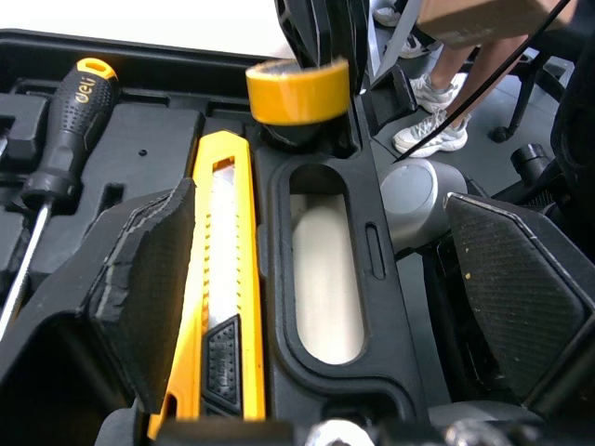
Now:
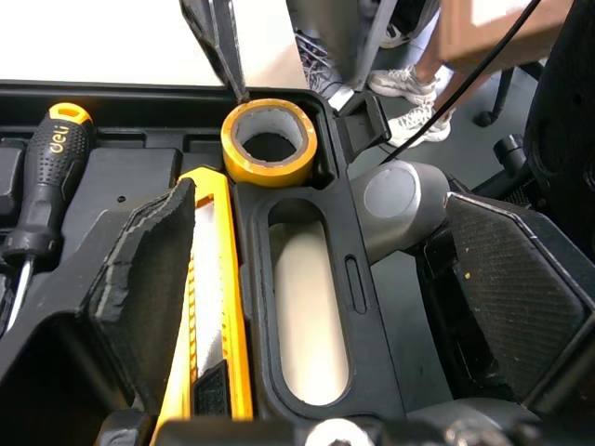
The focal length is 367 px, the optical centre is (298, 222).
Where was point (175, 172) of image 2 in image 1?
[197, 132]
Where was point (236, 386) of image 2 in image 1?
[248, 339]
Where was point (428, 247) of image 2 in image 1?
[441, 246]
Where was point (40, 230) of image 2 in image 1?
[61, 174]
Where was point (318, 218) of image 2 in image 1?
[338, 190]
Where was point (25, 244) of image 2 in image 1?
[45, 186]
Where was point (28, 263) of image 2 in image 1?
[46, 207]
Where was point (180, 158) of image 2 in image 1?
[203, 121]
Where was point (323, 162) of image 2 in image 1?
[347, 133]
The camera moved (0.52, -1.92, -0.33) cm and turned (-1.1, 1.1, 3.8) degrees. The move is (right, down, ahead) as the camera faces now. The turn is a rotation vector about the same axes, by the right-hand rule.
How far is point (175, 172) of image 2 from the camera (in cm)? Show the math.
Same point in image 1: (197, 132)
Lens distortion: small
Without the rotation = (197, 132) rotated by (1.1, -1.1, -3.8) degrees = (183, 131)
Shift in y = 131 - 172 = -41 px
Pixels from centre = 131 - 222 = -91 px
Depth = (focal length * move down - pixels from centre * move ahead) / shift = (367 * (-1.92) - (-91) * (-0.33)) / (-41) = (-704.64 - 30.03) / (-41) = -734.67 / (-41) = 17.9 cm
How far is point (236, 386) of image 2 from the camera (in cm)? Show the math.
Same point in image 1: (248, 339)
Lens distortion: small
Without the rotation = (248, 339) rotated by (1.1, -1.1, -3.8) degrees = (249, 335)
Shift in y = 335 - 386 = -51 px
Pixels from centre = 335 - 222 = 113 px
Depth = (focal length * move down - pixels from centre * move ahead) / shift = (367 * (-1.92) - 113 * (-0.33)) / (-51) = (-704.64 - (-37.29)) / (-51) = -667.35 / (-51) = 13.1 cm
